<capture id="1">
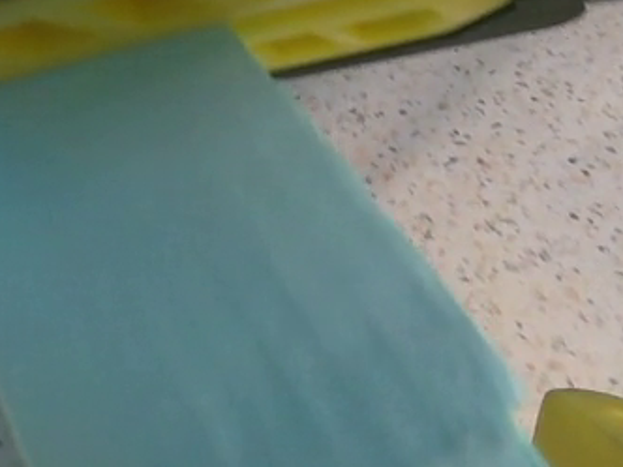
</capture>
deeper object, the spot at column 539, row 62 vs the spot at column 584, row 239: the spot at column 539, row 62
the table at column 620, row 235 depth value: 22 cm
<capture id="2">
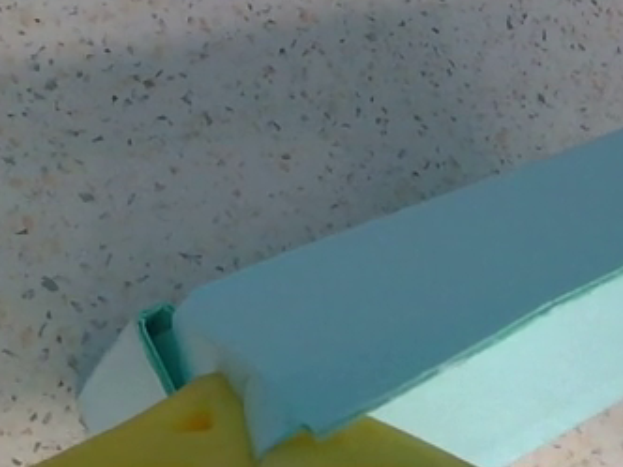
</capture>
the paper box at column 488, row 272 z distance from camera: 11 cm
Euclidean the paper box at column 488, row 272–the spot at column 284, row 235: 12 cm
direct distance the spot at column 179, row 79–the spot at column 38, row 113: 4 cm
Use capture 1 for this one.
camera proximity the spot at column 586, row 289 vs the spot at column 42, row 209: the spot at column 42, row 209
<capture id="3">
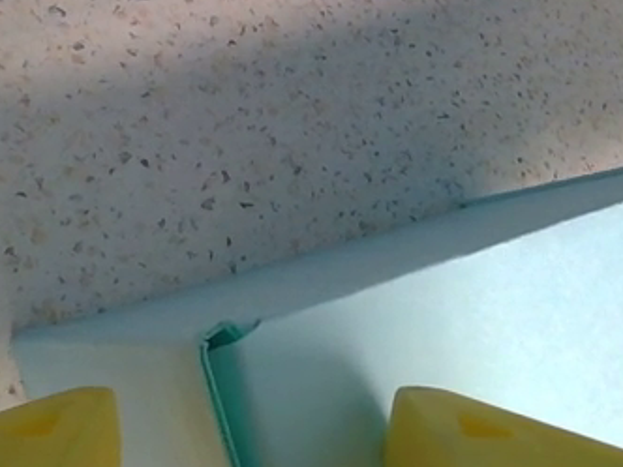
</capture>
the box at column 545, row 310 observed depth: 12 cm
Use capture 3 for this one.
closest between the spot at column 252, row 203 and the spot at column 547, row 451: the spot at column 547, row 451
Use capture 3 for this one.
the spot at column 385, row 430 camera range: 10 cm
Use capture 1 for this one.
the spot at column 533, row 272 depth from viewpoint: 21 cm
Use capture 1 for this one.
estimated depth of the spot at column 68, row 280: 7 cm
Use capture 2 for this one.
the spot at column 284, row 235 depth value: 22 cm
